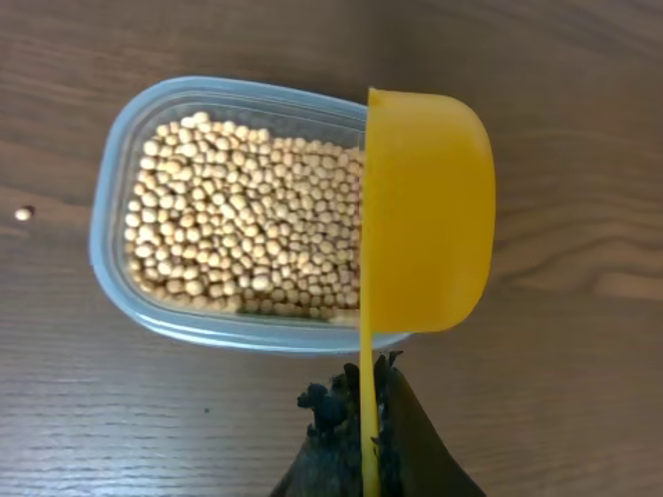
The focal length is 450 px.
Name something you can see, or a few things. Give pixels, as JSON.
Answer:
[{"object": "clear bean-filled tub", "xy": [107, 262]}, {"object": "yellow plastic scoop", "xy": [428, 209]}]

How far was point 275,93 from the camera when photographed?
0.21m

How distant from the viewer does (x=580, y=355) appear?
0.31m

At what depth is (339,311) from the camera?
0.741 feet

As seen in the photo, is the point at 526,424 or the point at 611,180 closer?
the point at 526,424

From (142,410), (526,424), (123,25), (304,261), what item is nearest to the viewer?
(304,261)

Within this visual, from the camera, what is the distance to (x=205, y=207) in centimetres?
21.7

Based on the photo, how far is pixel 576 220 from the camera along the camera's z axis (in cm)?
32.2

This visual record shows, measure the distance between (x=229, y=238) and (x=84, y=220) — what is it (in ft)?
0.32

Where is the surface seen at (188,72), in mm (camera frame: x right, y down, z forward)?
(-87, -108, 278)

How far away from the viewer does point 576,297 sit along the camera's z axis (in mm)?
314

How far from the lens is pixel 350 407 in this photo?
0.08m

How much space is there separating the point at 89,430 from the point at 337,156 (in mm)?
198

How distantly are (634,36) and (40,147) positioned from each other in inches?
17.47

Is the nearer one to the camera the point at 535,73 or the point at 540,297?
the point at 540,297

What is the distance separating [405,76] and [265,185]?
0.467ft

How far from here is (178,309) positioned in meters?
0.20

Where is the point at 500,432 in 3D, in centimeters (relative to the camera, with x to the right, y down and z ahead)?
(11.2, 12.2, 29.0)
